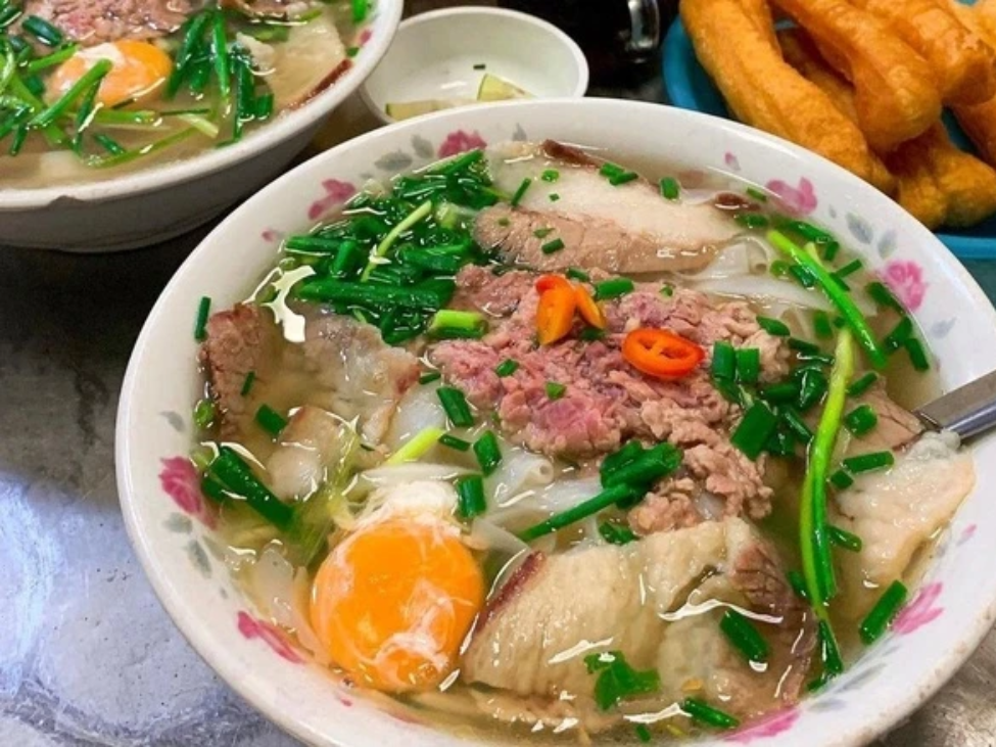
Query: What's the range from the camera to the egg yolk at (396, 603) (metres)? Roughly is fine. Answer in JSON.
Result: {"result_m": 0.34}
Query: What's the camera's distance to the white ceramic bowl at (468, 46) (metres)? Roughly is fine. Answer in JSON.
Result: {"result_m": 0.59}
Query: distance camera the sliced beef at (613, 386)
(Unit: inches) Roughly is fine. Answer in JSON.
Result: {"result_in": 15}
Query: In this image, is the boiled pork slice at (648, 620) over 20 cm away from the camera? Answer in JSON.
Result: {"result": true}
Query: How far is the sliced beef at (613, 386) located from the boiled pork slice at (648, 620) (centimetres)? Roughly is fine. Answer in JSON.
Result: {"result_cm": 6}
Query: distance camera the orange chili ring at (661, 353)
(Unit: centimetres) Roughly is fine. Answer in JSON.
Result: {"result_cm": 37}
